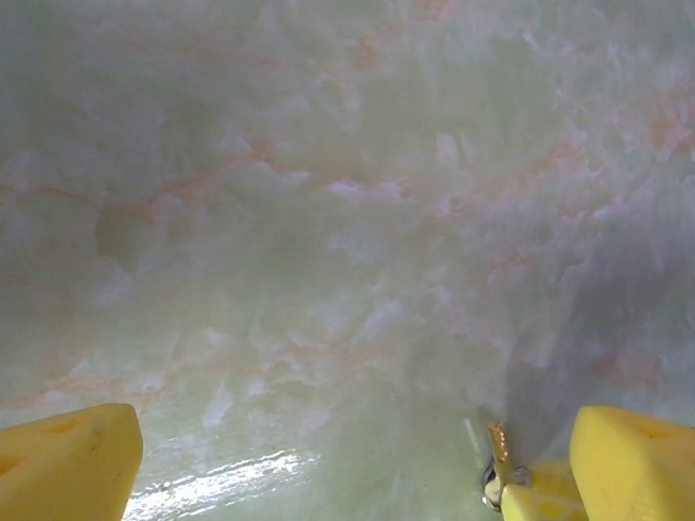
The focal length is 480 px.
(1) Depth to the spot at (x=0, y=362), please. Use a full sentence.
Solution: The distance from the camera to the spot at (x=0, y=362) comes out to 13.2 cm.
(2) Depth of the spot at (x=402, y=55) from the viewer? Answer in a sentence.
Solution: From where the picture was taken, the spot at (x=402, y=55) is about 20.4 cm away.
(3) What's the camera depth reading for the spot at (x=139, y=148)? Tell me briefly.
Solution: The spot at (x=139, y=148) sits 15.0 cm from the camera.
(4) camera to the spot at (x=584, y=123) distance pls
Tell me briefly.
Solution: The spot at (x=584, y=123) sits 27.5 cm from the camera.
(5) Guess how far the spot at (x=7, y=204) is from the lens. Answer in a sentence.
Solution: From the lens, the spot at (x=7, y=204) is about 13.2 cm away.
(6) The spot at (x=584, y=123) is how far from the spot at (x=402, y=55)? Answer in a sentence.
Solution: The distance from the spot at (x=402, y=55) to the spot at (x=584, y=123) is 13.5 cm.
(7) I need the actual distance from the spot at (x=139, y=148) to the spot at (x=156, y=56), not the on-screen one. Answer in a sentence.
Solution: In the real scene, the spot at (x=139, y=148) and the spot at (x=156, y=56) are separated by 3.1 cm, point to point.
